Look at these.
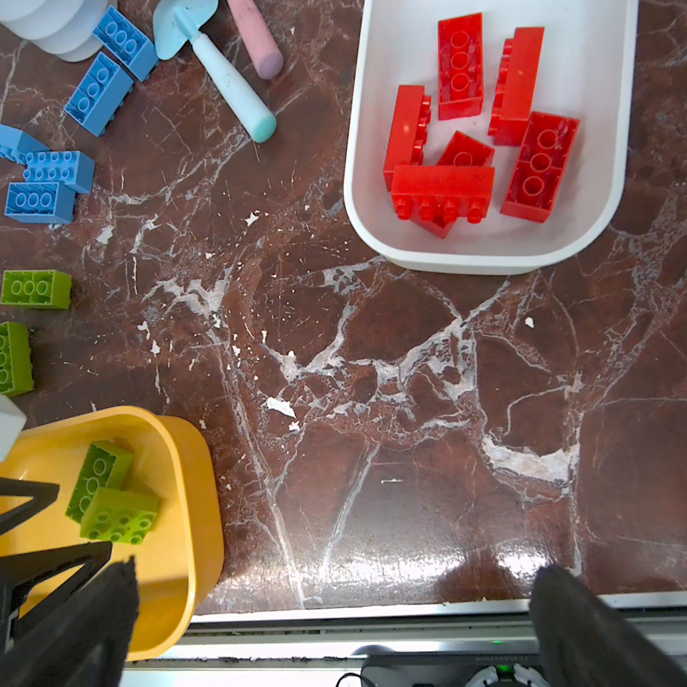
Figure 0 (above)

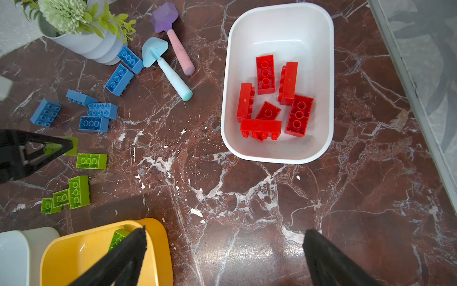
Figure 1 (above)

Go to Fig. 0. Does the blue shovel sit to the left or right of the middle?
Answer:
Left.
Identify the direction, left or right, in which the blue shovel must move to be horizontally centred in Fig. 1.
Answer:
Right.
